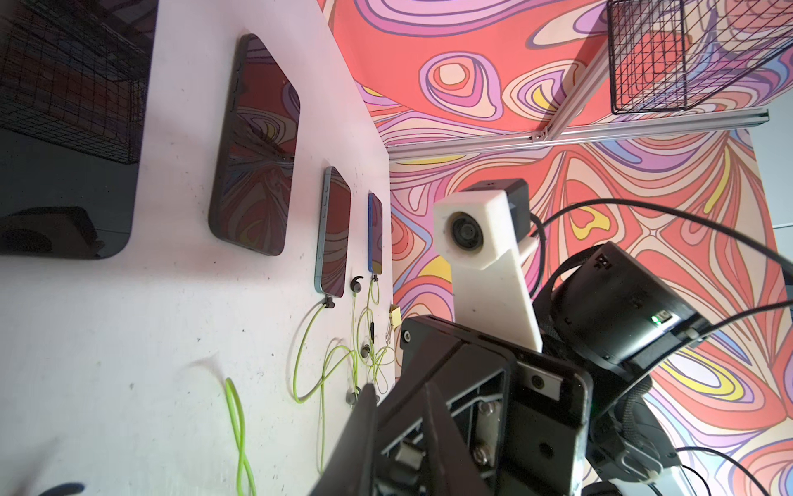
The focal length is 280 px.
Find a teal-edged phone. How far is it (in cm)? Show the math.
Location: (335, 231)
Edge pixels: (328, 296), (338, 171)
Size in pixels = √((338 - 328)² + (296 - 171)²) = 125 px
True size ≈ 15.0 cm
Distance = focal length × true size / size in pixels = 280 × 15.0 / 125 = 33.6 cm
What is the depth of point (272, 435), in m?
0.219
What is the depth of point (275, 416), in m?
0.224
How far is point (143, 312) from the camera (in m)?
0.130
